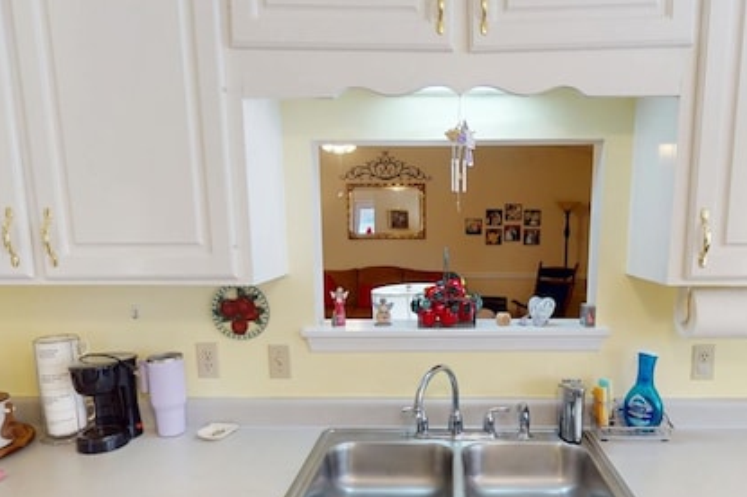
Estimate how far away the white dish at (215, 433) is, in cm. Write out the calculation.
Edge pixels: (196, 434), (239, 427)
True size ≈ 13.2 cm
Size in the image = √((239 - 196)² + (434 - 427)²) = 44 px
Focal length ≈ 570 px
Distance = focal length · true size / size in the image = 570 · 13.2 / 44 = 171.0 cm
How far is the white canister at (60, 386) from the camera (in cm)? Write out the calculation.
Edge pixels: (56, 334), (65, 437)
True size ≈ 29.6 cm
Size in the image = √((65 - 56)² + (437 - 334)²) = 103 px
Distance = focal length · true size / size in the image = 570 · 29.6 / 103 = 163.8 cm
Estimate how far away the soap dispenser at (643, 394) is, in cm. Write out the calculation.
Edge pixels: (643, 350), (642, 428)
True size ≈ 22.8 cm
Size in the image = √((643 - 642)² + (428 - 350)²) = 78 px
Distance = focal length · true size / size in the image = 570 · 22.8 / 78 = 166.6 cm
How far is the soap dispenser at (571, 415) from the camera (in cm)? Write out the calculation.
Edge pixels: (572, 379), (569, 443)
True size ≈ 18.9 cm
Size in the image = √((572 - 569)² + (443 - 379)²) = 64 px
Distance = focal length · true size / size in the image = 570 · 18.9 / 64 = 168.3 cm
